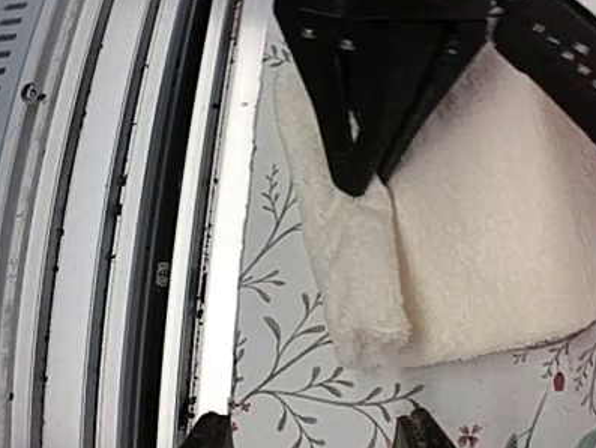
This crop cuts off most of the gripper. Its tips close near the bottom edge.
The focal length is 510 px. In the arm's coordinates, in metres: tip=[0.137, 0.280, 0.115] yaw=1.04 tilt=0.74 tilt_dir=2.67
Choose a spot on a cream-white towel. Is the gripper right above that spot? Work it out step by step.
Cream-white towel: at (506, 238)
Going straight down, the gripper lands at: (329, 377)
Gap right in the picture ~ 0.076 m
Gap up in the picture ~ 0.053 m
Picture right, in the arm's axes = (cos(yaw), sin(yaw)) = (cos(1.04), sin(1.04)) = (0.506, 0.862)
Picture up, in the arm's axes = (-sin(yaw), cos(yaw)) = (-0.862, 0.506)
Move = gap right * picture right + gap up * picture up = 0.076 * (0.506, 0.862) + 0.053 * (-0.862, 0.506) = (-0.007, 0.092) m
Goal = tip + move = (0.137, 0.280) + (-0.007, 0.092) = (0.130, 0.372) m
Length of the move = sqrt((-0.007)**2 + 0.092**2) = 0.092 m
Lined up (within 0.02 m)? 0.092 >= 0.02, so no
